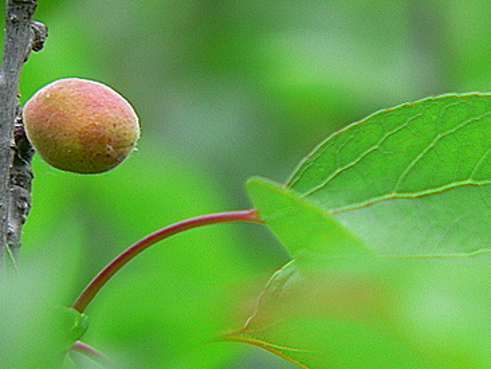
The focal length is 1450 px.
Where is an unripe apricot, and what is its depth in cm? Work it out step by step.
Position in the image: (81, 125)
Opposite edges: (23, 112), (136, 138)
Size in pixels = √((136 − 23)² + (138 − 112)²) = 116 px
Real size ≈ 2.6 cm
Distance from the camera = focal length × real size / size in pixels = 1450 × 2.6 / 116 = 32.5 cm
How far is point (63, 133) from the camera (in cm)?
31.2
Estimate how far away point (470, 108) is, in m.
0.284
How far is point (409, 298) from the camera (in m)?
0.190
